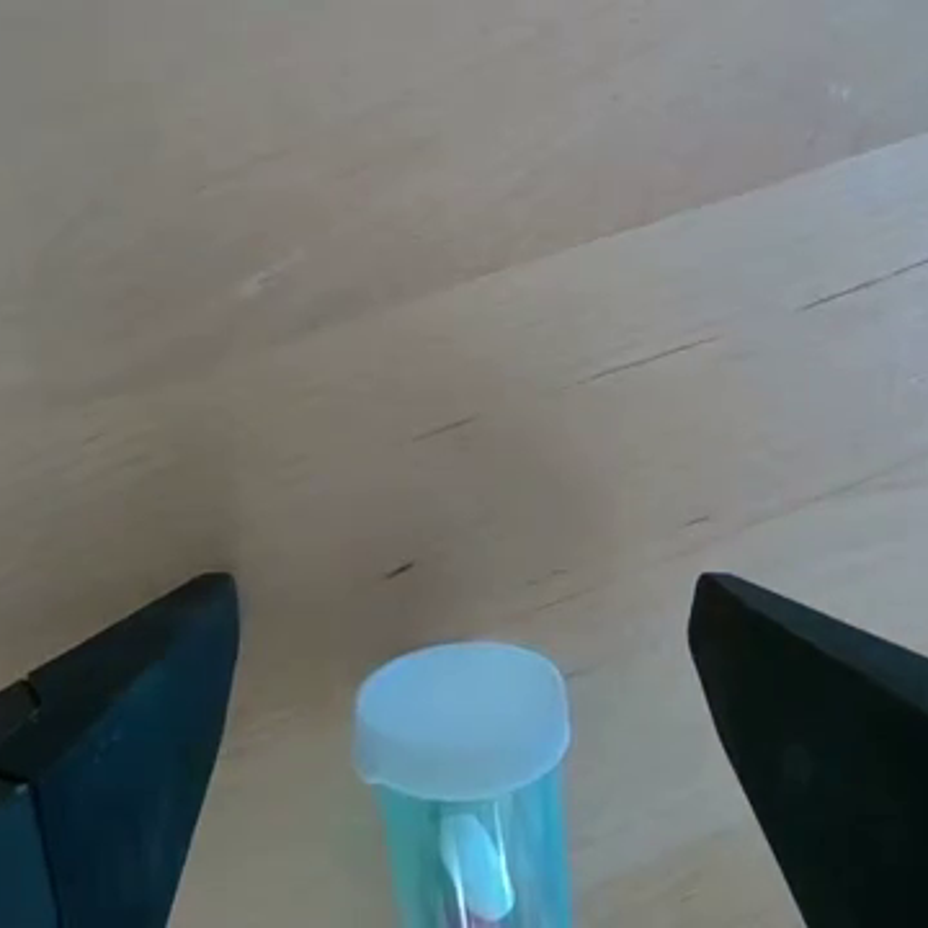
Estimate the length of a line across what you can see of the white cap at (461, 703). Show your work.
Physical span: about 2.0 cm
Edge pixels: (461, 645), (461, 800)
Span in pixels = 800 - 645 = 155 px
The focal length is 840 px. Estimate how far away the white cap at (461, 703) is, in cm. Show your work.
Distance = focal length * physical span / span in pixels = 840 * 2.0 / 155 = 10.8 cm
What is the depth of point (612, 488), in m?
0.115
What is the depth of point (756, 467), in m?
0.119
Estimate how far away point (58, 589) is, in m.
0.103
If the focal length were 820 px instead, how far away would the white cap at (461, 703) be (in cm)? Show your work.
Distance = focal length * physical span / span in pixels = 820 * 2.0 / 155 = 10.6 cm
